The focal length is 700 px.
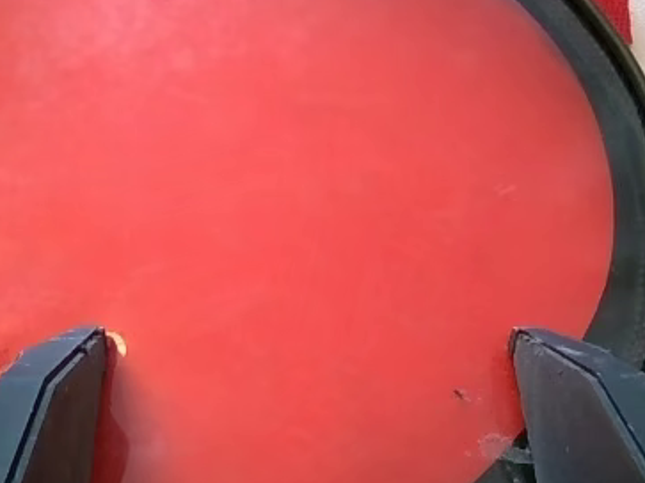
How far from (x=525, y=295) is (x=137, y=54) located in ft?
0.297

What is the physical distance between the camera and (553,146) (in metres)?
0.149

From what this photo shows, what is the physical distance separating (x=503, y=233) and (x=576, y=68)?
0.045 m

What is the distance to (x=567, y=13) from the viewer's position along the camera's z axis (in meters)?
0.164

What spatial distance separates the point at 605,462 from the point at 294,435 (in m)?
0.048

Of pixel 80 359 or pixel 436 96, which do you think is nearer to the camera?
pixel 80 359

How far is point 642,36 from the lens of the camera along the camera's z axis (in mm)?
169

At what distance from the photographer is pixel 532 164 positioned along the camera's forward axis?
5.78 inches

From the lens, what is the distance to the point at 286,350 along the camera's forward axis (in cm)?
11.9

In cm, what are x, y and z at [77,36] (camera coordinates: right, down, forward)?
(-5.1, -4.3, 14.6)

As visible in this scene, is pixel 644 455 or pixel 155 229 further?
pixel 155 229

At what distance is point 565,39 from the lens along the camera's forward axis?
0.161 metres

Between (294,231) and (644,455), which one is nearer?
(644,455)

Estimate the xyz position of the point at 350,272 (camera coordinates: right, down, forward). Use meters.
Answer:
(0.005, 0.006, 0.127)

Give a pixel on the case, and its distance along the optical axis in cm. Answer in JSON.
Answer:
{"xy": [230, 228], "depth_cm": 12.7}

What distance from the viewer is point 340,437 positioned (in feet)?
0.377

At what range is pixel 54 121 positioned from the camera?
0.136 metres

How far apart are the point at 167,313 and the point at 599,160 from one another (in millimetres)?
92
